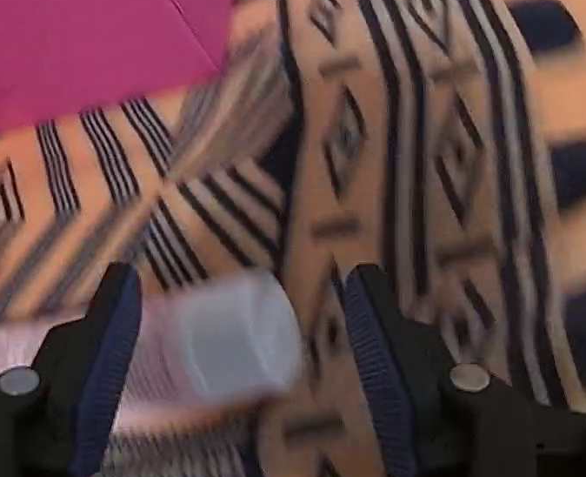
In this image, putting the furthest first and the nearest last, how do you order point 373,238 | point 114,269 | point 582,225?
point 373,238
point 582,225
point 114,269

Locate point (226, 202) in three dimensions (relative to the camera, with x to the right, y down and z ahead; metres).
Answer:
(-0.024, -0.013, 0.189)

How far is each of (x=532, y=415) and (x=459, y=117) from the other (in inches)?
4.54

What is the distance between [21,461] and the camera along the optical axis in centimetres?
6.4

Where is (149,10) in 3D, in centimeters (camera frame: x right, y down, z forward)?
(-5.3, -8.4, 18.0)

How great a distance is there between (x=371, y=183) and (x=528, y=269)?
0.191 ft

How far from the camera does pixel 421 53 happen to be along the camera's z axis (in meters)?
0.184

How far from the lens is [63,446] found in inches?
2.75

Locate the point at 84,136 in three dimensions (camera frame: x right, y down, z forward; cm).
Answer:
(-9.7, -4.6, 23.4)

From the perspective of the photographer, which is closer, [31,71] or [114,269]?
[114,269]

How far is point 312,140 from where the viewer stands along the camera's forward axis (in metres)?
0.186

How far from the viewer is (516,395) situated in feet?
0.255

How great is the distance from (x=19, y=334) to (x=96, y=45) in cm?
11.9

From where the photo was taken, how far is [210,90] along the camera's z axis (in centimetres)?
21.3

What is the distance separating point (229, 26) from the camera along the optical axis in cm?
22.8

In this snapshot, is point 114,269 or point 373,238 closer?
point 114,269

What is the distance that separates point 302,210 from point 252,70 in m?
0.070

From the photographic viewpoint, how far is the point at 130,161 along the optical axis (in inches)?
8.50

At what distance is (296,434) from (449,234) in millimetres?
71

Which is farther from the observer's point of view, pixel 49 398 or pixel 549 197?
pixel 549 197

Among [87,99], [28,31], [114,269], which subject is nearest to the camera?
[114,269]

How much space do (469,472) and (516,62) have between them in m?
0.149

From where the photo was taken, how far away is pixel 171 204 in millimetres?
197
